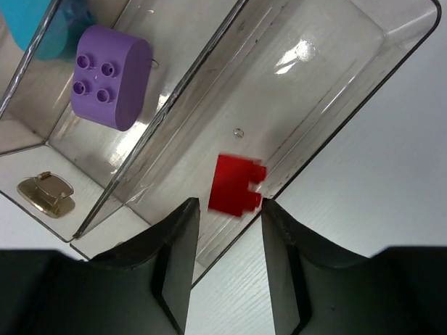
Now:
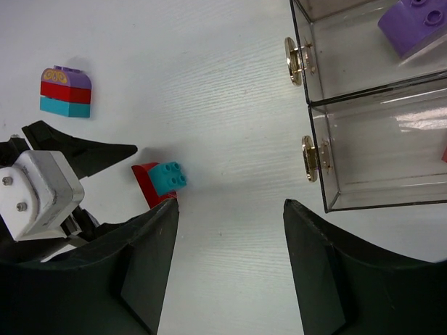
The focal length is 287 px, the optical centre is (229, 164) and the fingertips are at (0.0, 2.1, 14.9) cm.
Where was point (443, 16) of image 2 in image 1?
[109, 90]
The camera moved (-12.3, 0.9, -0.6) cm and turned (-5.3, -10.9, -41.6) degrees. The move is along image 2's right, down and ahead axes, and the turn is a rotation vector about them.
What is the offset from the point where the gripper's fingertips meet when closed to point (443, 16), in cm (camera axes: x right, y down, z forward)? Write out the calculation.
In image 1: (109, 90)
Lens distortion: small
Corrected for the turn = (109, 90) rotated by (5.3, 10.9, 41.6) degrees = (248, 23)
Shift in x = 248 − 443 = -195 px
Pixels from centre = 248 − 229 = 19 px
Depth = (focal length × move right − pixels from centre × move ahead) ÷ shift = (287 × (-12.3) − 19 × (-0.6)) ÷ (-195) = (-3530.1 − (-11.4)) ÷ (-195) = -3518.7 ÷ (-195) = 18.0 cm
Right of the camera ≈ 13.6 cm
Down from the camera ≈ -9.4 cm
Offset = (right, down, depth) − fingertips = (13.6, -9.4, 18.0) − (0.0, 2.1, 14.9) = (13.6, -11.5, 3.1) cm
Between the fingers? no
